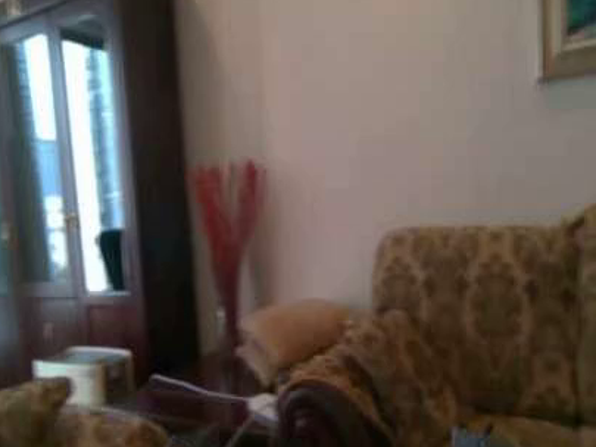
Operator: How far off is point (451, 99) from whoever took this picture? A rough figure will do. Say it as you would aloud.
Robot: Seven feet.
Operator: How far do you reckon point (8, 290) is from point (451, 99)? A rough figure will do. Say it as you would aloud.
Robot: Nine feet.
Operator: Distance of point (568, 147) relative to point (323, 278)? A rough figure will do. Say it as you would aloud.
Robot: Four feet.
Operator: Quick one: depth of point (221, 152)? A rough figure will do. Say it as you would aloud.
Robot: Nine feet.
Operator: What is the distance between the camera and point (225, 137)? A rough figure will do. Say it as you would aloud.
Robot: Nine feet.
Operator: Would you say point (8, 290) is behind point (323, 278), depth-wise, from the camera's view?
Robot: Yep.
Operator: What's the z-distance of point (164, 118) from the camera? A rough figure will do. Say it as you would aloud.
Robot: Nine feet.
